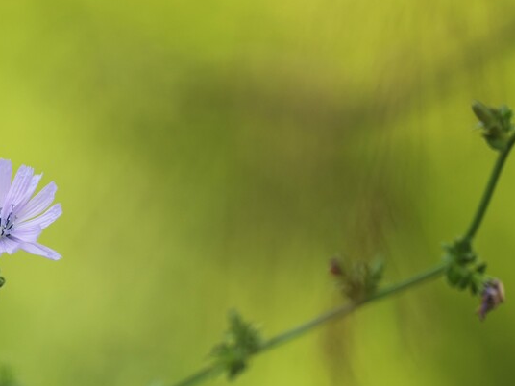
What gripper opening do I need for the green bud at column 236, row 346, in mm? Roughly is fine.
11

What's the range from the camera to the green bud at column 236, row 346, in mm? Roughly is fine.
402

